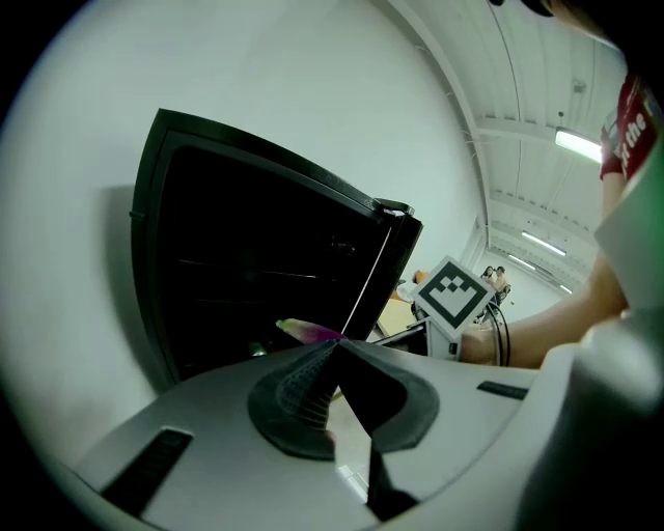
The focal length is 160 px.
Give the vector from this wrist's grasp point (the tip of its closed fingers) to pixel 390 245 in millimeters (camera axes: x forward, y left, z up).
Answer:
(174, -102, 88)

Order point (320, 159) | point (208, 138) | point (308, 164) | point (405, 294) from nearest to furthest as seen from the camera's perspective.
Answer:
1. point (208, 138)
2. point (308, 164)
3. point (320, 159)
4. point (405, 294)

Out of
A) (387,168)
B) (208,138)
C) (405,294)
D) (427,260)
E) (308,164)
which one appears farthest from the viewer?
(427,260)

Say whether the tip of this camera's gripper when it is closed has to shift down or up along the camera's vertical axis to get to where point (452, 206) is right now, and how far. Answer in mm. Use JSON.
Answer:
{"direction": "up", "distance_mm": 783}

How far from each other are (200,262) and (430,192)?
1707 mm

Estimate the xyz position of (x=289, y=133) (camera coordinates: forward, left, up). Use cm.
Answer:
(57.3, 19.1, 58.8)

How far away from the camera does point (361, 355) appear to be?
0.081 m

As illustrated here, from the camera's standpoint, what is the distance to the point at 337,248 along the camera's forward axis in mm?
316

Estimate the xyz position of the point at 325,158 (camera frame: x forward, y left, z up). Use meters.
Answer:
(0.710, 0.036, 0.538)

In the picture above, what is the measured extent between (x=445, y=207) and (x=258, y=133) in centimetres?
195.4

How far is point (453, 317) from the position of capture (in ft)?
0.388

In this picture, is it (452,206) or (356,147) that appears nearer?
(356,147)

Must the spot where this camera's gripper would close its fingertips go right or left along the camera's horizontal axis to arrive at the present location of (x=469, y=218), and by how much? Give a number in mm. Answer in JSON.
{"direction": "right", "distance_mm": 2435}

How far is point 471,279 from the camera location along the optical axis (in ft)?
0.414

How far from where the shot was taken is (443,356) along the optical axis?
0.115m

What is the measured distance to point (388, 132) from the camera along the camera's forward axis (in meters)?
0.795

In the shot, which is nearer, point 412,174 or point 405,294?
point 412,174

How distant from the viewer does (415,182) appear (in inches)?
43.83

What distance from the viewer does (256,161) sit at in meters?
0.142

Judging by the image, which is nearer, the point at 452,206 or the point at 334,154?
the point at 334,154

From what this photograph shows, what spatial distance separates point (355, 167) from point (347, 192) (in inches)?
29.84

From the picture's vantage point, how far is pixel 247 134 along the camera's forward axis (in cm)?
12.4

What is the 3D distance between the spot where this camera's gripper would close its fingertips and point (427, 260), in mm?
2152

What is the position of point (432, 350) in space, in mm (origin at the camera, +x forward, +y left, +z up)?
(121, -93, -81)

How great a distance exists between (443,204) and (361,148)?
1320 millimetres

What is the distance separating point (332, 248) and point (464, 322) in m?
0.249
